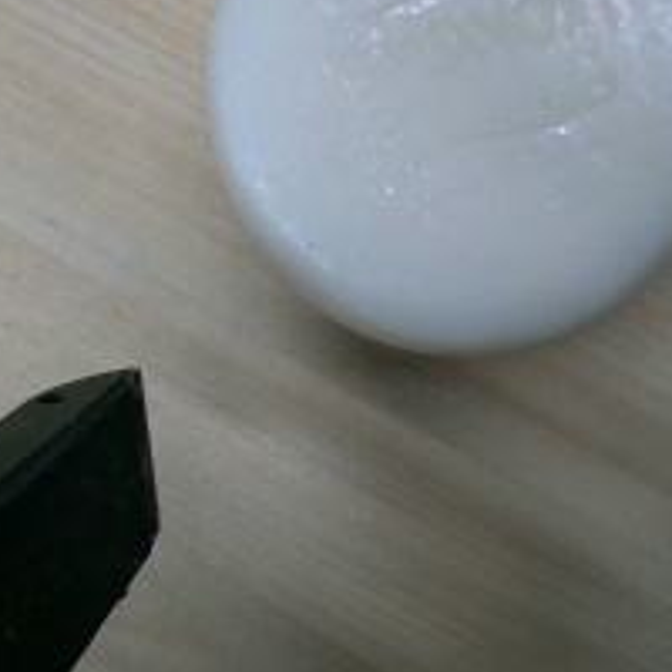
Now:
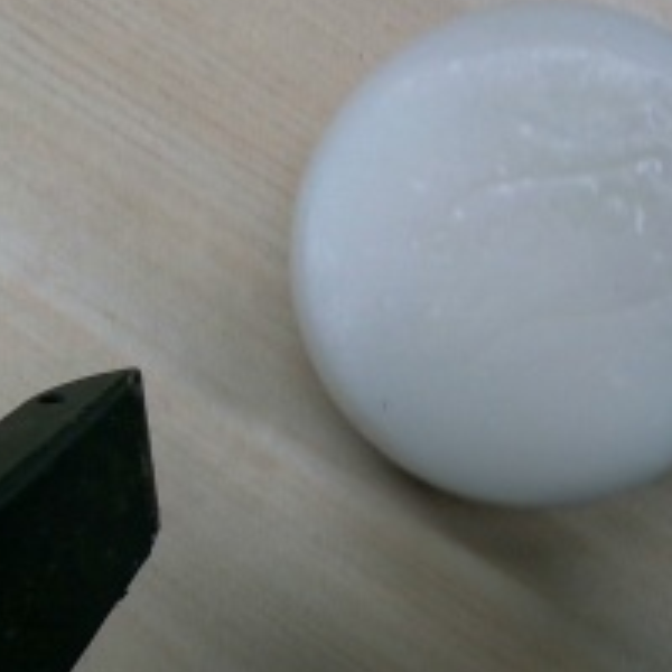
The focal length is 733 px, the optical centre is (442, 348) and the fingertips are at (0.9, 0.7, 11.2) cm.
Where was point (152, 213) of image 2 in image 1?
[86, 113]
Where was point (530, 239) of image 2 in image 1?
[448, 57]
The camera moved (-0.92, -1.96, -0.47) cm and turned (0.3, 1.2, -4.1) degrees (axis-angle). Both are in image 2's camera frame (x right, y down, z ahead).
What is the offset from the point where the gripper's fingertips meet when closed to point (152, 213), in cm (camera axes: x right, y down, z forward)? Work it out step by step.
Same point in image 1: (86, 113)
Lens distortion: small
Corrected for the turn = (86, 113) rotated by (-0.3, -1.2, 4.1) degrees = (85, 89)
Shift in y = 89 - 213 = -124 px
Pixels from centre = 89 - 348 = -259 px
Depth = (focal length × move down - pixels from centre × move ahead) / shift = (733 × (-1.96) - (-259) × (-0.47)) / (-124) = (-1436.68 - 121.73) / (-124) = -1558.41 / (-124) = 12.6 cm
Right of the camera = (x - centre x) × depth / focal length = (152 - 442) × 12.6 / 733 = -5.0 cm
Down from the camera = (y - centre y) × depth / focal length = (213 - 348) × 12.6 / 733 = -2.3 cm
Offset = (right, down, depth) - fingertips = (-5.0, -2.3, 12.6) - (0.9, 0.7, 11.2) = (-5.9, -3.0, 1.4) cm
If I closed now, would that point be between the fingertips? no
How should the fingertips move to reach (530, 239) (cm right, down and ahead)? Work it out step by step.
Same point in image 1: (448, 57)
Lens distortion: small
Corrected for the turn = (448, 57) rotated by (-0.3, -1.2, 4.1) degrees = (453, 62)
Shift in y = 62 - 239 = -177 px
Pixels from centre = 62 - 348 = -286 px
Depth = (focal length × move down - pixels from centre × move ahead) / shift = (733 × (-1.96) - (-286) × (-0.47)) / (-177) = (-1436.68 - 134.42) / (-177) = -1571.1 / (-177) = 8.9 cm
Right of the camera = (x - centre x) × depth / focal length = (530 - 442) × 8.9 / 733 = 1.1 cm
Down from the camera = (y - centre y) × depth / focal length = (239 - 348) × 8.9 / 733 = -1.3 cm
Offset = (right, down, depth) - fingertips = (1.1, -1.3, 8.9) - (0.9, 0.7, 11.2) = (0.2, -2.0, -2.3) cm
If I closed now, would that point be between the fingertips? no
